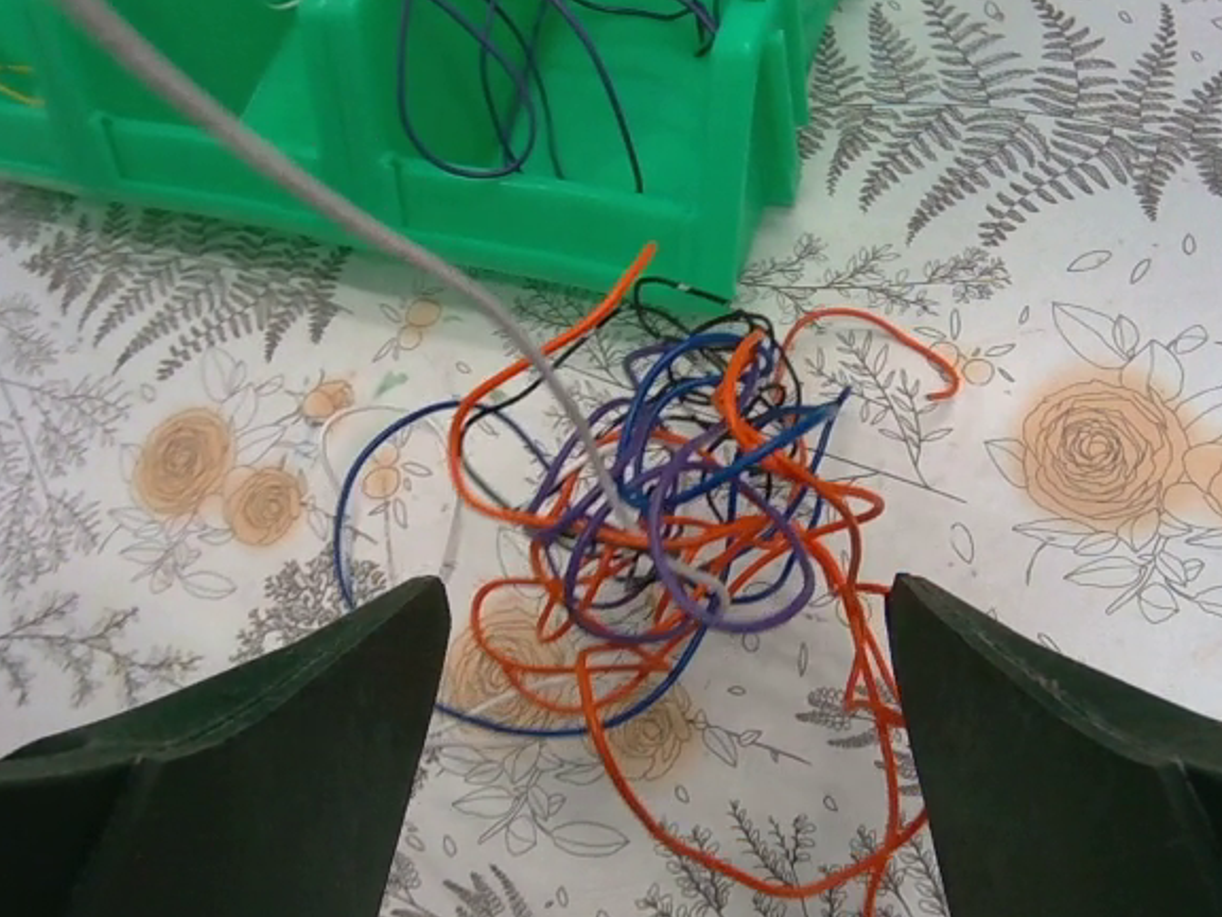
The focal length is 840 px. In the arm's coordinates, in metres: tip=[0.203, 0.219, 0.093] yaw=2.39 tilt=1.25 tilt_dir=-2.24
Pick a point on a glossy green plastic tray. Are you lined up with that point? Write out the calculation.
Glossy green plastic tray: pixel (533, 238)
Spot straight below the gripper: (740, 667)
Error right in the picture: about -0.049 m
Error up in the picture: about 0.116 m
Picture right, in the arm's axes = (cos(yaw), sin(yaw)) = (cos(2.39), sin(2.39)) = (-0.731, 0.683)
Picture up, in the arm's axes = (-sin(yaw), cos(yaw)) = (-0.683, -0.731)
Move = error right * picture right + error up * picture up = -0.049 * (-0.731, 0.683) + 0.116 * (-0.683, -0.731) = (-0.043, -0.118) m
Target = tip + move = (0.203, 0.219) + (-0.043, -0.118) = (0.160, 0.101) m
Distance to move = sqrt((-0.043)^2 + (-0.118)^2) = 0.126 m
Lined up (within 0.02 m)? 0.126 >= 0.02, so no
